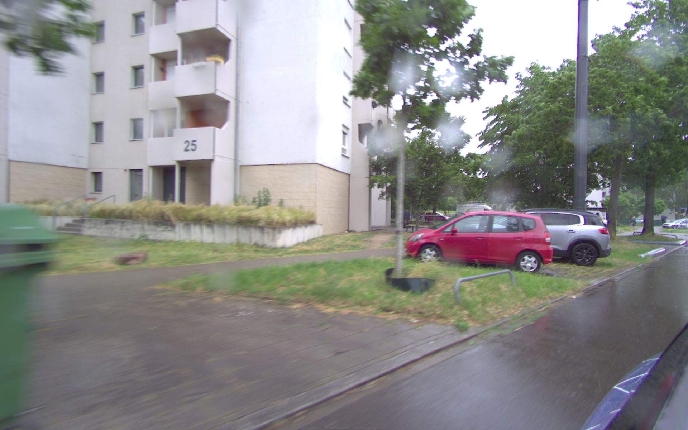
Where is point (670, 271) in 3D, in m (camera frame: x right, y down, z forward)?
(9.21, 1.63, 9.88)

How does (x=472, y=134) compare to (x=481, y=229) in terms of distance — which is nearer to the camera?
(x=481, y=229)

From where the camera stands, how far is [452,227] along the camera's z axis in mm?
9548

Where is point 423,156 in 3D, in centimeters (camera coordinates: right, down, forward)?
(430, -272, 1827)

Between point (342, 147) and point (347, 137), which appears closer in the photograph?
point (342, 147)

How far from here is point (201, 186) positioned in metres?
17.2

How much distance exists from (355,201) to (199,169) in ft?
26.4

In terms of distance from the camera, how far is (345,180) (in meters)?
18.8

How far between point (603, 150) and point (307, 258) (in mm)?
14645

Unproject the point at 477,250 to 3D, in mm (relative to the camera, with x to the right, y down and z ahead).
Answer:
(3611, 986, 9287)

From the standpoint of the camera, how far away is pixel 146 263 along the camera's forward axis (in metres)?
8.08

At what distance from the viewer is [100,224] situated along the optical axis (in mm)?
14152

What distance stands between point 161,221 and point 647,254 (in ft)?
58.6

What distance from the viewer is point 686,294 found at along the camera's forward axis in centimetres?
697

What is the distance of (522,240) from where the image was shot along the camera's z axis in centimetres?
898

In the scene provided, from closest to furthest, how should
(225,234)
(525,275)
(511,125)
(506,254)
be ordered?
(525,275), (506,254), (225,234), (511,125)

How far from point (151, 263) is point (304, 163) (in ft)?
27.6

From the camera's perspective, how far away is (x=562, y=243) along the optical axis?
36.1 feet

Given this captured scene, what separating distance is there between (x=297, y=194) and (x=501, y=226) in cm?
836

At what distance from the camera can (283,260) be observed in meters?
9.08

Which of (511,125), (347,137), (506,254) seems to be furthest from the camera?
(511,125)

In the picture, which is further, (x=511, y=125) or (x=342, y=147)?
(x=511, y=125)

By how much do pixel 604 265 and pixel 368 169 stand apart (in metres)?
11.2
